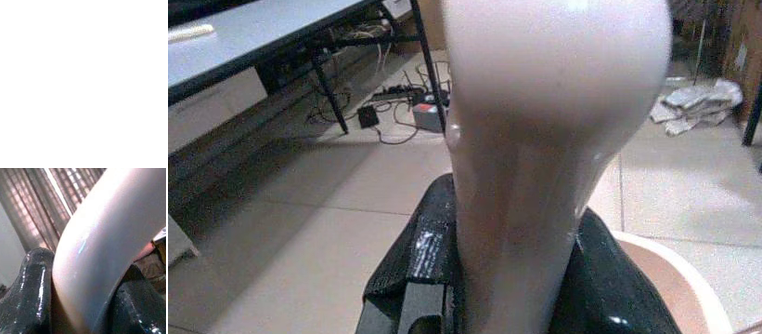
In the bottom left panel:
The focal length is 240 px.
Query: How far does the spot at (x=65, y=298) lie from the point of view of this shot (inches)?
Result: 2.7 inches.
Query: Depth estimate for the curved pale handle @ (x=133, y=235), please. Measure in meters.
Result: 0.064 meters.
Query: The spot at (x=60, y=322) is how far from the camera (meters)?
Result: 0.071 meters.
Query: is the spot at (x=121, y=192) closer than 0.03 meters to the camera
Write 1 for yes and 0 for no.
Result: 0
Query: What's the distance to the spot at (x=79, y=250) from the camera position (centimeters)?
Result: 6.6 centimeters.
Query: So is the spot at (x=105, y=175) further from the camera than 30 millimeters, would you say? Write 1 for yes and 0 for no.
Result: 1
